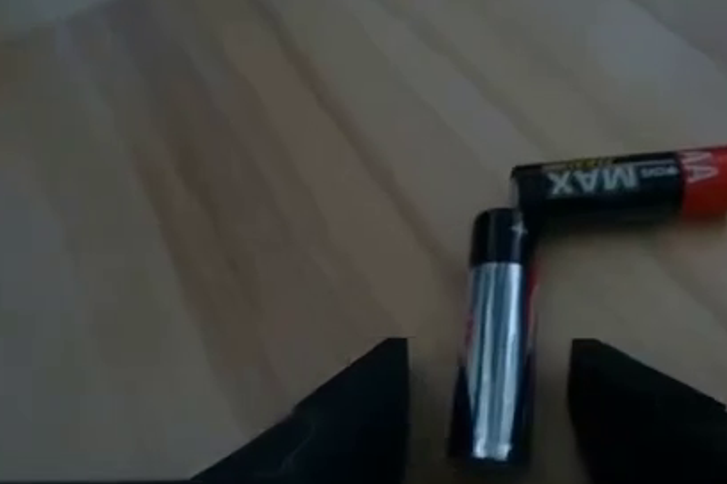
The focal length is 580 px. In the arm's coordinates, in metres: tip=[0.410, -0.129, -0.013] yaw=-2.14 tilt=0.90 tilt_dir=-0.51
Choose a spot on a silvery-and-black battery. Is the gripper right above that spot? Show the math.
Silvery-and-black battery: at (500, 353)
Where the gripper would land: (492, 360)
Offset right in the image: about 0.001 m
Offset up in the image: about -0.002 m
Image right, in the arm's axes = (cos(yaw), sin(yaw)) = (cos(-2.14), sin(-2.14)) = (-0.539, -0.842)
Image up, in the arm's axes = (-sin(yaw), cos(yaw)) = (0.842, -0.539)
Move = offset right * image right + offset up * image up = 0.001 * (-0.539, -0.842) + (-0.002) * (0.842, -0.539) = (-0.002, 0.000) m
New position = tip + move = (0.410, -0.129) + (-0.002, 0.000) = (0.408, -0.129) m
Distance to move = sqrt((-0.002)^2 + 0.000^2) = 0.002 m
Lined up (within 0.02 m)? 0.002 < 0.02, so yes
